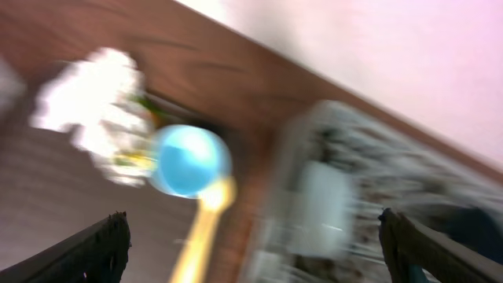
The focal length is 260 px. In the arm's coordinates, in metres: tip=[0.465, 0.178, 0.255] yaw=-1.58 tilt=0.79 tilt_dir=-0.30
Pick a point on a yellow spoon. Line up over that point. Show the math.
Yellow spoon: pixel (215, 197)
Going straight down, the gripper lands at: (195, 226)
Offset right in the image ≈ 0.025 m
Offset up in the image ≈ 0.037 m
Image right, in the arm's axes = (cos(yaw), sin(yaw)) = (cos(-1.58), sin(-1.58)) = (-0.009, -1.000)
Image up, in the arm's axes = (-sin(yaw), cos(yaw)) = (1.000, -0.009)
Move = offset right × image right + offset up × image up = 0.025 × (-0.009, -1.000) + 0.037 × (1.000, -0.009) = (0.037, -0.025) m
Goal = tip + move = (0.465, 0.178) + (0.037, -0.025) = (0.502, 0.153) m
Length of the move = √(0.037² + (-0.025)²) = 0.045 m
Lined up before the move (within 0.02 m)? 0.045 ≥ 0.02, so no
